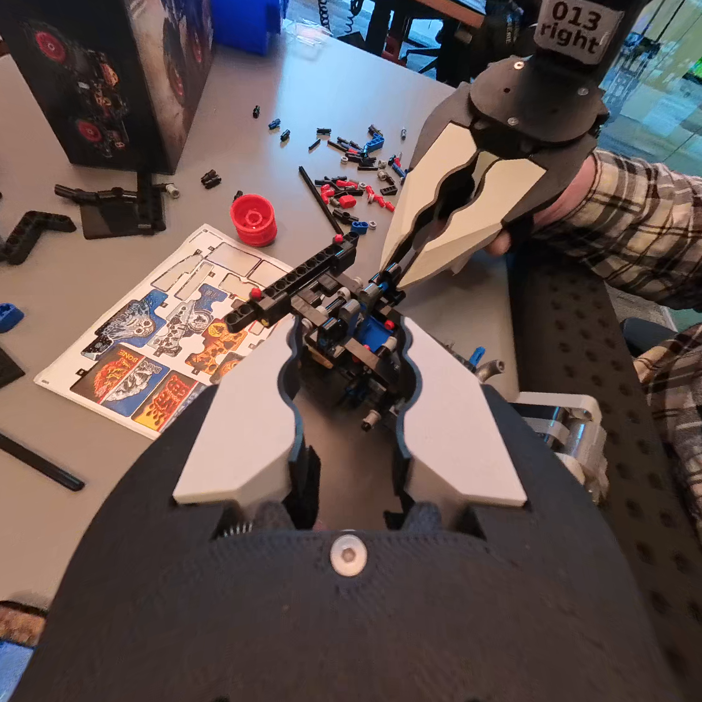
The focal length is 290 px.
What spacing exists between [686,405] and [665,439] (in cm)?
2.7

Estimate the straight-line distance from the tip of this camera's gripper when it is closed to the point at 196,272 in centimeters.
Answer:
12.4

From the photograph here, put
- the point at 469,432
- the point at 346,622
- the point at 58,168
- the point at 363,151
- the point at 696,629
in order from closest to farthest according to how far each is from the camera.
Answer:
the point at 346,622 → the point at 469,432 → the point at 696,629 → the point at 58,168 → the point at 363,151

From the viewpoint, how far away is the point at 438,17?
1.153 m

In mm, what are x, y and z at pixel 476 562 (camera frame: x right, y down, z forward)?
(21, 35, 48)

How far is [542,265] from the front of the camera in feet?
0.894

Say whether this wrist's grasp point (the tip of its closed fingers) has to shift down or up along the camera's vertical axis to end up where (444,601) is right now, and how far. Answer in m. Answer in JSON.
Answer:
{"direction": "down", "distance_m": 0.053}

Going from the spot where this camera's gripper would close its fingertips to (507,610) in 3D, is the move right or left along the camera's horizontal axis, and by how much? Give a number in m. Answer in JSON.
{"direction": "right", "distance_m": 0.023}

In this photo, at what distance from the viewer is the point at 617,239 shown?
0.258m

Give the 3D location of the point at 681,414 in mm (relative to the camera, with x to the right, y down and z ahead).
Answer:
(227, 44, 202)

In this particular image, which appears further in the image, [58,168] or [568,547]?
[58,168]

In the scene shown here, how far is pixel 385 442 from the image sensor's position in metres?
0.179

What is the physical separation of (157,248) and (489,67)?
244mm

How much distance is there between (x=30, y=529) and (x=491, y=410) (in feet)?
0.618

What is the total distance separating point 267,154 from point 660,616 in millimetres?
427

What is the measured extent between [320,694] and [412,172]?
20.6 cm

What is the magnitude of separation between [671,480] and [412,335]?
0.215 metres

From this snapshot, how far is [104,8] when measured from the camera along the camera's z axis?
16.1cm

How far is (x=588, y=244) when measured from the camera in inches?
10.52

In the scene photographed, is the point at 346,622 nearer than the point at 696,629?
Yes

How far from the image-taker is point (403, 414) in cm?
8.1

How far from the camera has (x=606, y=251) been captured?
26.9 centimetres

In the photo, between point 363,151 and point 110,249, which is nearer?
point 110,249

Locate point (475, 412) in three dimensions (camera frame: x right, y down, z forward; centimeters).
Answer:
(3.5, 1.7, 8.2)

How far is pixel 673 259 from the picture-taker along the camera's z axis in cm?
26.1

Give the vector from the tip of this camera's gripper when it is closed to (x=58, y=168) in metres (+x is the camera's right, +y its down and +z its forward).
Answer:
(-0.217, -0.120, 0.067)

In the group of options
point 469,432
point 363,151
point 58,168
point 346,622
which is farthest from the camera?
point 363,151
